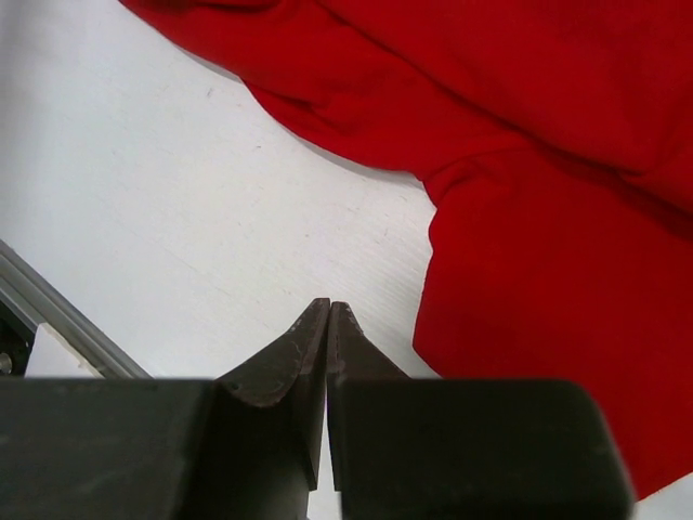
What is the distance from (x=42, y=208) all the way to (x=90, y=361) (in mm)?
136

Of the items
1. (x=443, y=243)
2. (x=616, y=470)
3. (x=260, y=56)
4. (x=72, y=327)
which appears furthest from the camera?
(x=72, y=327)

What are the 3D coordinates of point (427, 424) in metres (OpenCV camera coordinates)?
(0.006, 0.012, 0.033)

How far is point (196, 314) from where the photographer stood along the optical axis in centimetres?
28.4

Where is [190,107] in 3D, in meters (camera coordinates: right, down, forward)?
(-0.102, -0.103, 0.274)

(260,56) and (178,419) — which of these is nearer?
(178,419)

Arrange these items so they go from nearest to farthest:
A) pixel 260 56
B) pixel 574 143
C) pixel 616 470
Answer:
pixel 616 470 < pixel 574 143 < pixel 260 56

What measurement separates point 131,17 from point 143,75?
0.138 ft

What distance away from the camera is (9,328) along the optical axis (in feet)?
1.277

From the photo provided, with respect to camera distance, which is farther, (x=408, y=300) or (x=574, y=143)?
(x=408, y=300)

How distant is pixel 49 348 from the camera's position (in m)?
0.359

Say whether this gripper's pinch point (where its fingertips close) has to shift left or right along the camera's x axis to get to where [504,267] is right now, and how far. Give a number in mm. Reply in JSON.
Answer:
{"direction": "right", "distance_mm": 78}

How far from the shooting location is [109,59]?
0.305 m

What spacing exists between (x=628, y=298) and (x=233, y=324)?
0.214 m

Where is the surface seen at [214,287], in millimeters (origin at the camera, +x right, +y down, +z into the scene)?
(-86, 14, 275)

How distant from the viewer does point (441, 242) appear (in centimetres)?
19.8

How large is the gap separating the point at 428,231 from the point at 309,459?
13.4cm

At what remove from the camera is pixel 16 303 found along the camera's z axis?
1.264 ft

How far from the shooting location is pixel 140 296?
30.8cm

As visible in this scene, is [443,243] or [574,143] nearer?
[574,143]

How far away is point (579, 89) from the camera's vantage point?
0.555 ft

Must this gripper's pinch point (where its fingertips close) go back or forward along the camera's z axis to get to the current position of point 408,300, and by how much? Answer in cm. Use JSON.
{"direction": "forward", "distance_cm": 6.8}

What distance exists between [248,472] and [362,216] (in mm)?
180

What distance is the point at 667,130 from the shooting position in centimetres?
15.5

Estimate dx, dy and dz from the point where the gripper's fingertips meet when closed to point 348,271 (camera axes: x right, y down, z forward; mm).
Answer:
(7, -14, 82)

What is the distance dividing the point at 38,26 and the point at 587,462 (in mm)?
458

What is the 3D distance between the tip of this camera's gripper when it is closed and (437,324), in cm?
7.5
